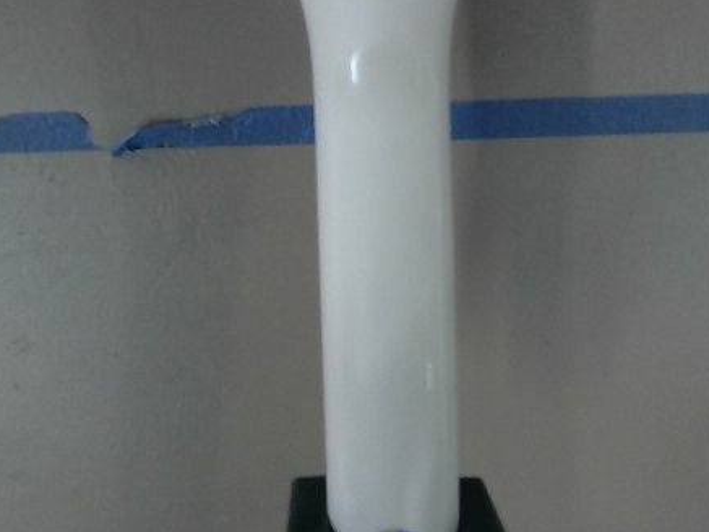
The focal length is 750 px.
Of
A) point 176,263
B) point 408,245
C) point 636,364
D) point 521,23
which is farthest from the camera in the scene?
point 636,364

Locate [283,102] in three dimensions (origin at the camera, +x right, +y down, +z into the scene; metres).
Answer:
(-0.018, -0.040, 0.185)

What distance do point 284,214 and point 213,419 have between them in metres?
0.067

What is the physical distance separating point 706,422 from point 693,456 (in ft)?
0.041

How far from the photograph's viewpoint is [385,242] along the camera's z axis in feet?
0.427

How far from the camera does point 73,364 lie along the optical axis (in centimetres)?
21.1

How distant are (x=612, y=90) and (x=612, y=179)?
0.076 ft

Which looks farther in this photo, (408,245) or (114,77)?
(114,77)

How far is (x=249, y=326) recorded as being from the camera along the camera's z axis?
209mm

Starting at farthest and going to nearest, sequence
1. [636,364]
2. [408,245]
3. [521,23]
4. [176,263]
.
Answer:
[636,364], [176,263], [521,23], [408,245]

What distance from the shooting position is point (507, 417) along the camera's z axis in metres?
0.225

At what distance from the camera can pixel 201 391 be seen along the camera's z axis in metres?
0.216

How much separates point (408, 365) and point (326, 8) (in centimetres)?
6.3

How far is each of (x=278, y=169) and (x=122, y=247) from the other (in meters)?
0.047

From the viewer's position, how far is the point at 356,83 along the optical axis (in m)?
0.128

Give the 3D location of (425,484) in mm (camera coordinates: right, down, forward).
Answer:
(12, 38, 133)

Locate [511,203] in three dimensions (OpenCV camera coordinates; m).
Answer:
(0.041, -0.016, 0.198)

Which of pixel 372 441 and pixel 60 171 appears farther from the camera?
pixel 60 171

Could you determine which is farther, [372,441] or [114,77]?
[114,77]

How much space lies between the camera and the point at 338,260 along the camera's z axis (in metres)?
0.133

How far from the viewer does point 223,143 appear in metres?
0.189

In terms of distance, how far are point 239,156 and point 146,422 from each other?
0.280 feet

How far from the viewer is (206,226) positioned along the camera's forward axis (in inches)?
7.76
